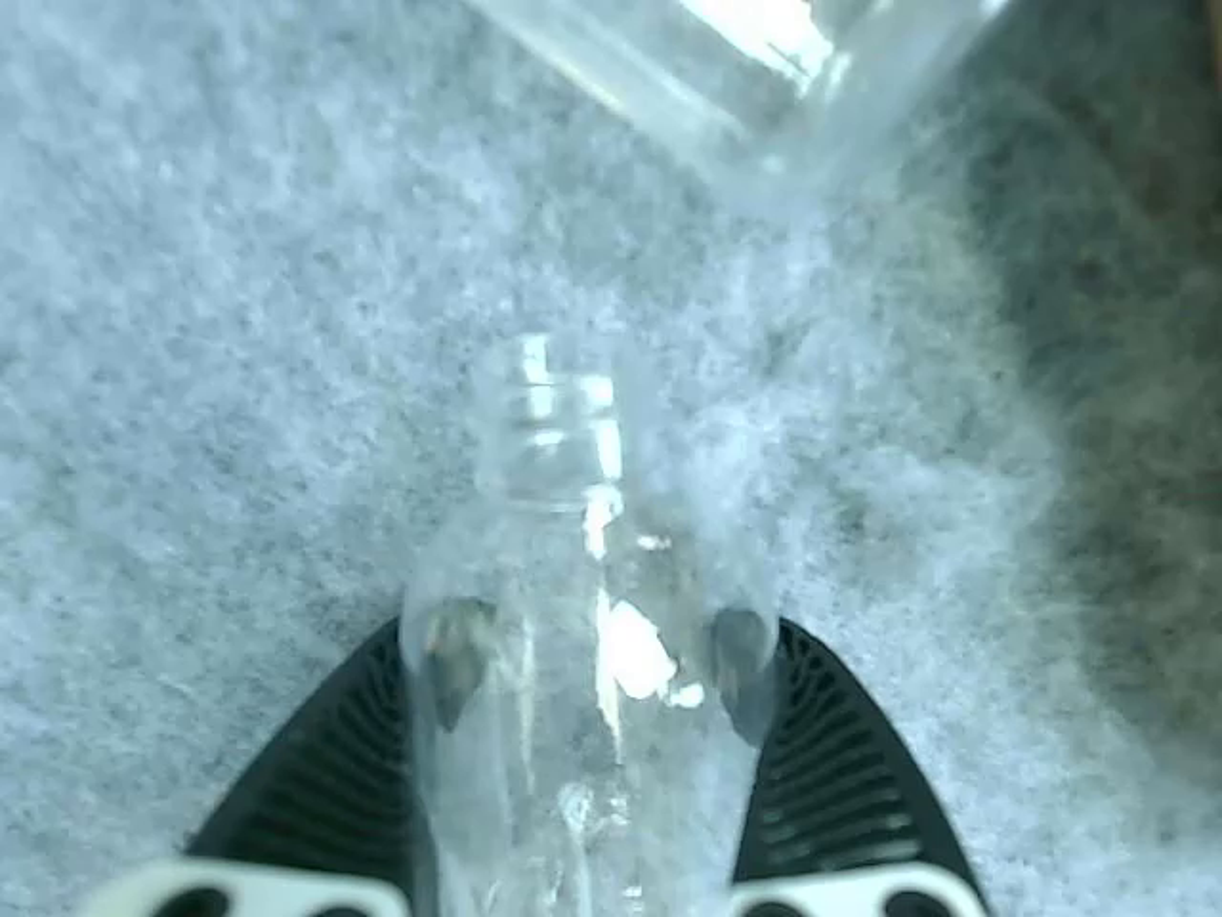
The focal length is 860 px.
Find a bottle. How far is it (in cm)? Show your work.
Position in the image: (592, 707)
Opposite edges: (401, 625), (776, 625)
Size in pixels = 776 − 401 = 375 px
Actual size ≈ 4.7 cm
Depth = focal length × actual size ÷ size in pixels = 860 × 4.7 ÷ 375 = 10.8 cm
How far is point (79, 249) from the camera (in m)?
0.100
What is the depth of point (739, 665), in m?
0.102
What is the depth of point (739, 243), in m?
0.097
